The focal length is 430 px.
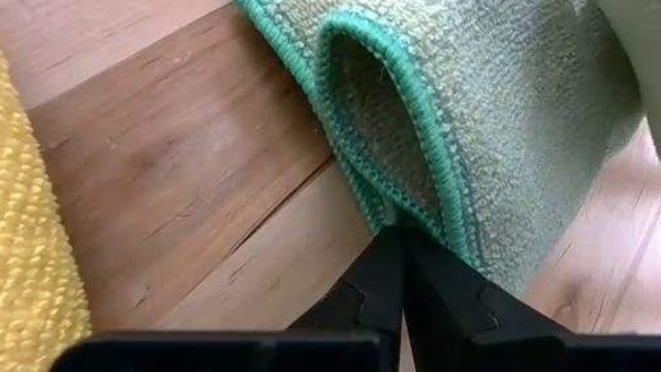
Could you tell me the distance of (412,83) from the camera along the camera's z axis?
79 mm

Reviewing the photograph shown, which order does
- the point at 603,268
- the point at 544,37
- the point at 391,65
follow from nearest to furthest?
the point at 391,65
the point at 544,37
the point at 603,268

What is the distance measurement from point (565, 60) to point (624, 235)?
114 mm

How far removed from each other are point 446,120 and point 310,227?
0.041 metres

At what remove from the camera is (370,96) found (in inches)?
3.81

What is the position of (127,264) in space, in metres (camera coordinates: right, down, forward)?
(-0.038, 0.015, 0.084)

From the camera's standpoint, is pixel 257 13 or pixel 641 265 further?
pixel 641 265

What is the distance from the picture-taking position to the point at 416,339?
86mm

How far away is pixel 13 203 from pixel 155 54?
0.038 meters

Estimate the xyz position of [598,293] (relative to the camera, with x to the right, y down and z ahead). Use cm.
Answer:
(11.0, 4.4, 16.6)

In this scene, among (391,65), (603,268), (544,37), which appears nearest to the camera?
(391,65)

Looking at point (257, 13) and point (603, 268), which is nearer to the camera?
point (257, 13)

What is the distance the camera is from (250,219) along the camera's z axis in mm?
95

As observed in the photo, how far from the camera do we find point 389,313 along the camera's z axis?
0.063 meters

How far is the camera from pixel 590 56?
0.371 feet

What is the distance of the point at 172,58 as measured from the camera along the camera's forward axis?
8.8cm

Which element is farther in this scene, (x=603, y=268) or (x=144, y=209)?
(x=603, y=268)

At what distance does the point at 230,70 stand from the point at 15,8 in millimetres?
37

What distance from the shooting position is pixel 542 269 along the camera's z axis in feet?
0.484

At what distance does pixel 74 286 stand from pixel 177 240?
2.1 centimetres

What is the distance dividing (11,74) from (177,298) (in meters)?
0.049

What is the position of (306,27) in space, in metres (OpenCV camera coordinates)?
(-0.005, -0.034, 0.092)

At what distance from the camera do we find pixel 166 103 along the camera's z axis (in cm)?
8.8
